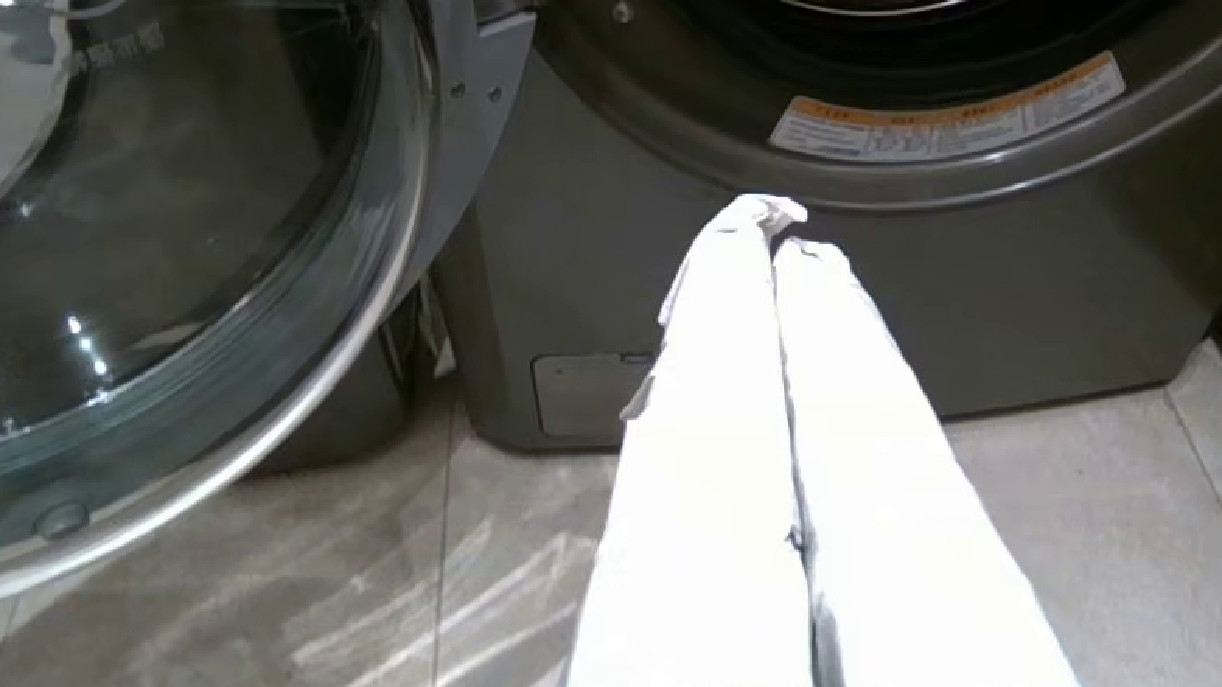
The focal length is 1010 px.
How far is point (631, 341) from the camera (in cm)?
74.0
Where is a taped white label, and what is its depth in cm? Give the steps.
Pixel: (824, 131)
Edge pixels: (770, 142), (1122, 90)
Apparent size = √((1122 - 770)² + (142 - 90)²) = 356 px
Real size ≈ 23.0 cm
Depth = focal length · real size / apparent size = 1010 · 23.0 / 356 = 65.3 cm
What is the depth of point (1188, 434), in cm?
87.2
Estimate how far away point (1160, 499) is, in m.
0.832
